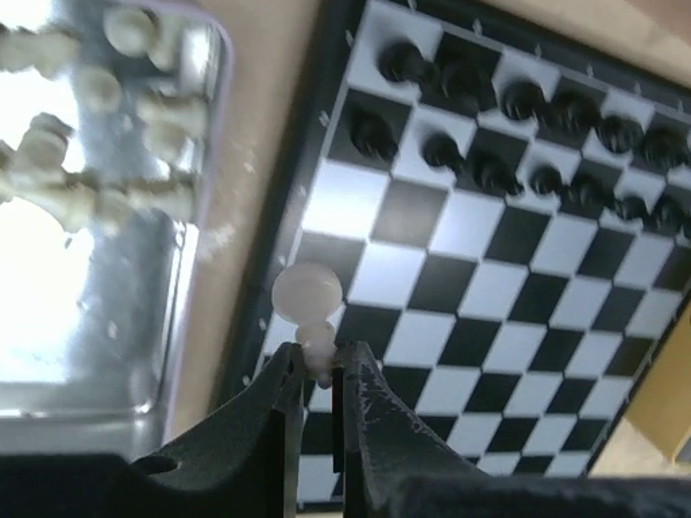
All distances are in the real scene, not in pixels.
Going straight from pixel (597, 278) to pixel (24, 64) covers 287 millimetres.
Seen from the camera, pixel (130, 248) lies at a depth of 244 millimetres.
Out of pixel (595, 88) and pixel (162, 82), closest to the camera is pixel (162, 82).
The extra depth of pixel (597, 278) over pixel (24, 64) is 130 millimetres.
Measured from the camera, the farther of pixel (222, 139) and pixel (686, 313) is pixel (686, 313).
